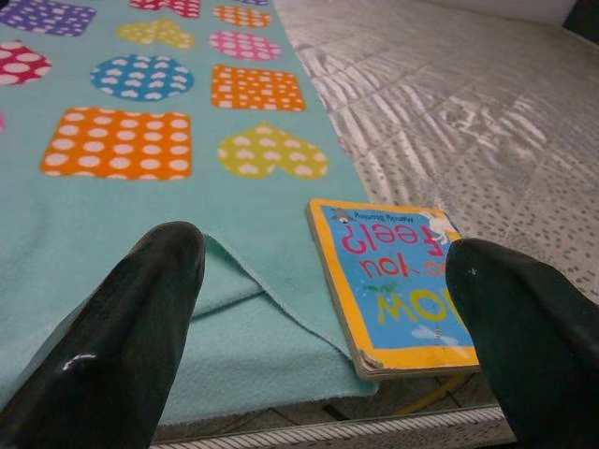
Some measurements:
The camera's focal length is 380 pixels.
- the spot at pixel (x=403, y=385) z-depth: 278 mm.
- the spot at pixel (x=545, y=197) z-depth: 494 mm.
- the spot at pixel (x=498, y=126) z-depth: 639 mm.
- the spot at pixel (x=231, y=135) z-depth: 453 mm.
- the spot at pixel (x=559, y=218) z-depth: 463 mm.
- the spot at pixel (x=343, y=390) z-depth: 258 mm.
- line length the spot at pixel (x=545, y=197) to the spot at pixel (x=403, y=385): 358 mm.
